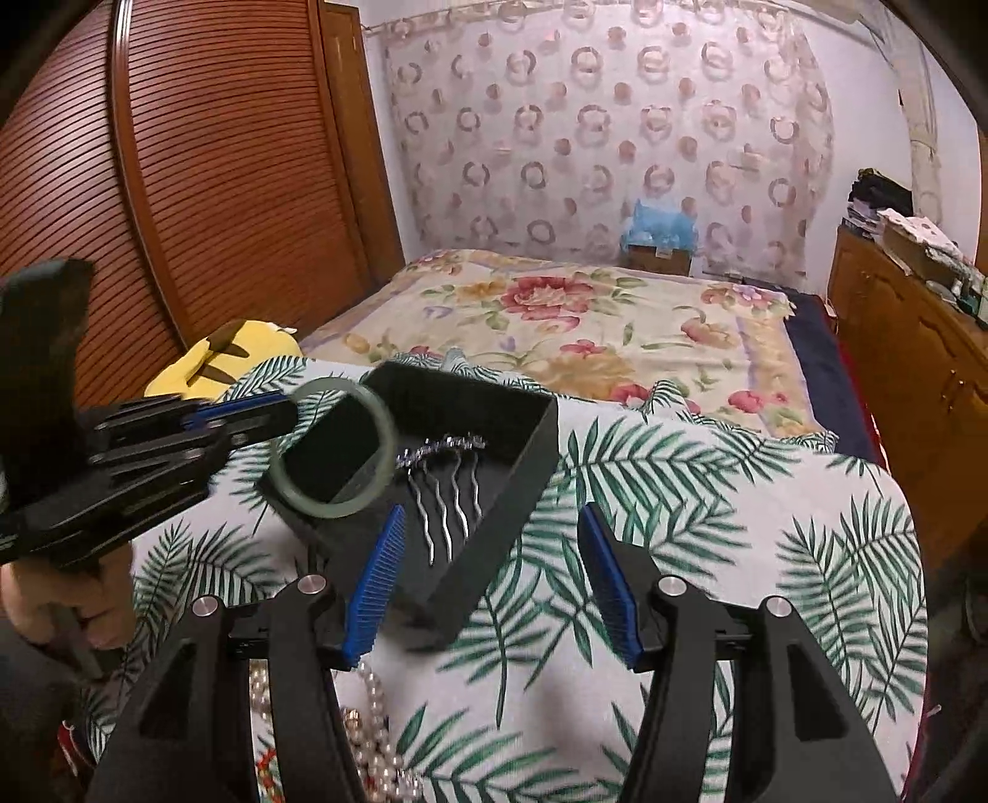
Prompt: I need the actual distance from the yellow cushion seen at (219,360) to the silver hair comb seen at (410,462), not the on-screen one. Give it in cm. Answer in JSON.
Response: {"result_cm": 60.1}

